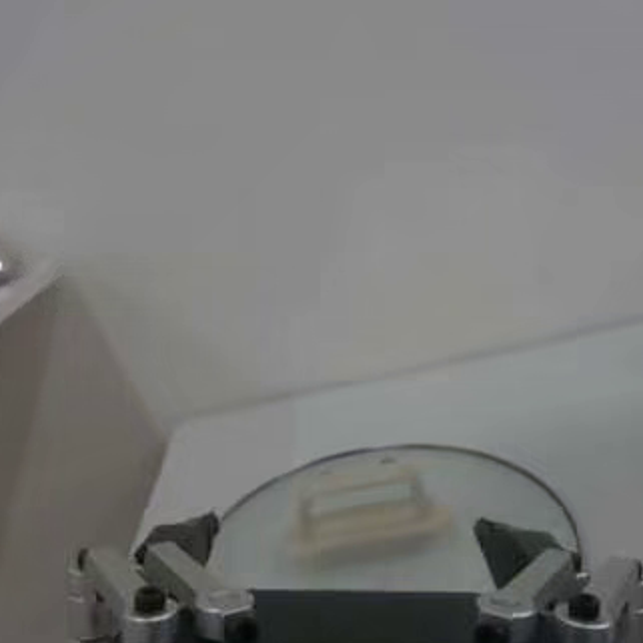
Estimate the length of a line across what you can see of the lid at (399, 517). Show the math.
Physical size ≈ 27.0 cm
Opposite edges: (228, 515), (574, 520)
Size in the image = √((574 - 228)² + (520 - 515)²) = 346 px
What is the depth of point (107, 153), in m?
0.638
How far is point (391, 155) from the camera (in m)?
0.649
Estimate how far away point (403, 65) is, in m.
0.618
